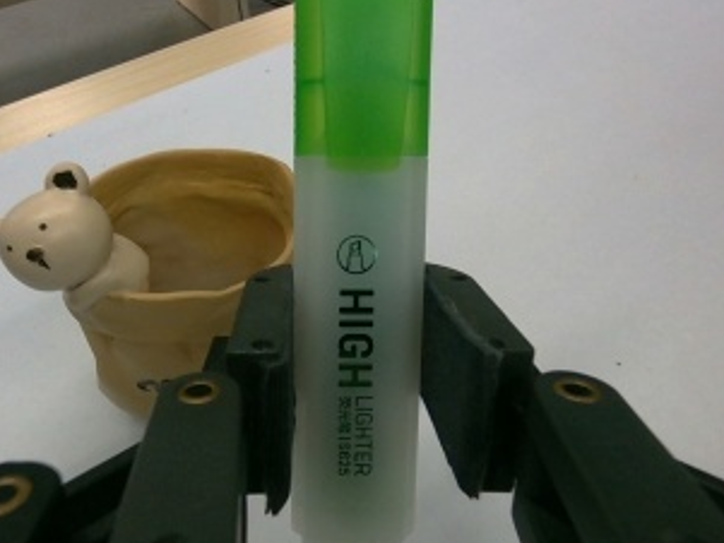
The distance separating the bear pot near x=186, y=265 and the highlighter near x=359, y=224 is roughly 14 centimetres.
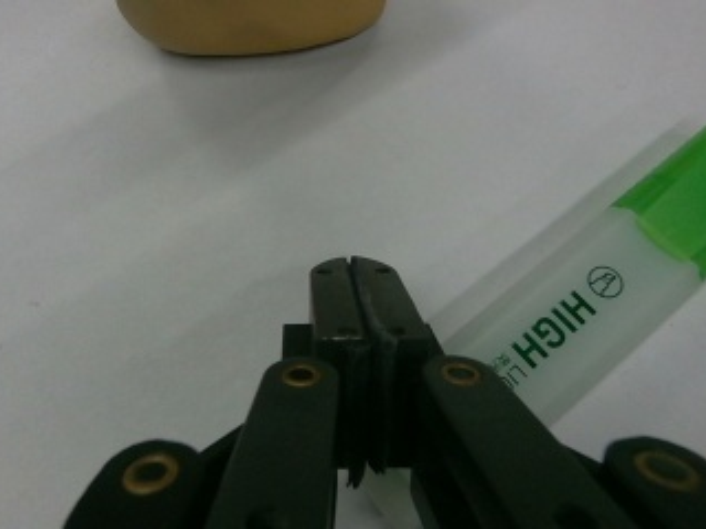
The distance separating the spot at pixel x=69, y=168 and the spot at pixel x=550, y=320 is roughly 13 centimetres.
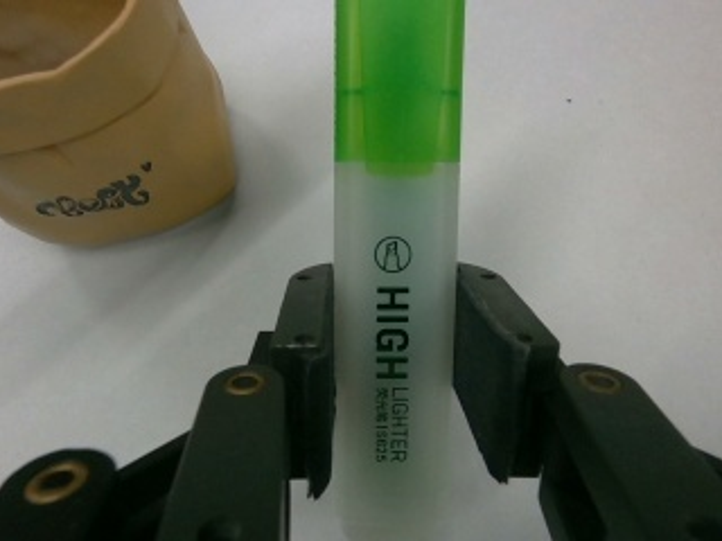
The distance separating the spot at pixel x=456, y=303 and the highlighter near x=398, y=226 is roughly 2 centimetres.
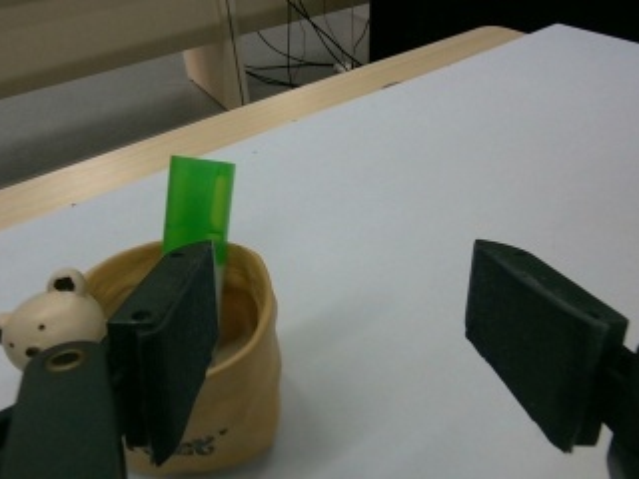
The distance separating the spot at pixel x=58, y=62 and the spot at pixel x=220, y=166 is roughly 151 centimetres.
